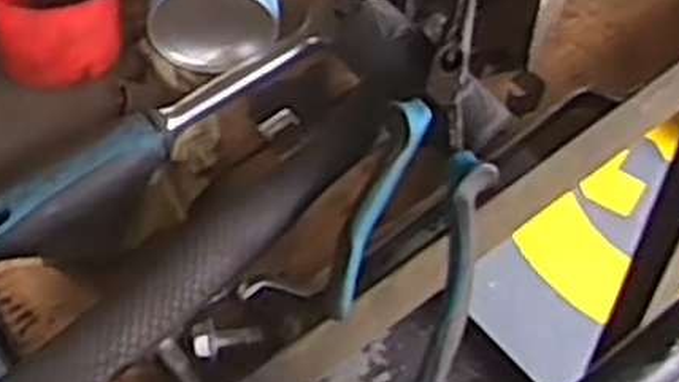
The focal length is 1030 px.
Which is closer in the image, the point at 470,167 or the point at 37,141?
the point at 470,167

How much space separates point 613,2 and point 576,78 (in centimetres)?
5.4

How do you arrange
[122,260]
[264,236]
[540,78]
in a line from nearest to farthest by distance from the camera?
1. [264,236]
2. [122,260]
3. [540,78]

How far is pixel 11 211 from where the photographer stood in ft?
1.49

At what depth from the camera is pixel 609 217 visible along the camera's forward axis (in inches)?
57.19

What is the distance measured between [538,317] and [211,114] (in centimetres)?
91.3

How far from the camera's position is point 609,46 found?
55.1cm

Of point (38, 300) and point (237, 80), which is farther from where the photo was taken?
point (237, 80)

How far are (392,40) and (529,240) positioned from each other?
99.2 cm

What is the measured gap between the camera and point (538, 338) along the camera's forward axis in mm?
1297

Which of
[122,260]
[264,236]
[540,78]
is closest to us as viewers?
[264,236]

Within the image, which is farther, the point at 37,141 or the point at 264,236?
the point at 37,141

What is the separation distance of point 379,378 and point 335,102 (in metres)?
0.79

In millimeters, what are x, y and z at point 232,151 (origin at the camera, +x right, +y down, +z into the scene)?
(-53, -20, 509)

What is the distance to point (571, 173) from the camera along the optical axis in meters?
0.49

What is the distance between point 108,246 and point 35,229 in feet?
0.11

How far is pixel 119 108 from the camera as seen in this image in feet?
1.67

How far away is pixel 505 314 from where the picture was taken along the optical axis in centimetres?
133.2

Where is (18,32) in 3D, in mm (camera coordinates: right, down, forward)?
(-156, -77, 488)

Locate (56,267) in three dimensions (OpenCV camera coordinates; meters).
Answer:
(-0.130, 0.035, 0.464)

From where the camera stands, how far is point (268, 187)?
1.446 ft

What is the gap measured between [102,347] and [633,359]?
217mm

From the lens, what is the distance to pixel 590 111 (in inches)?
20.17
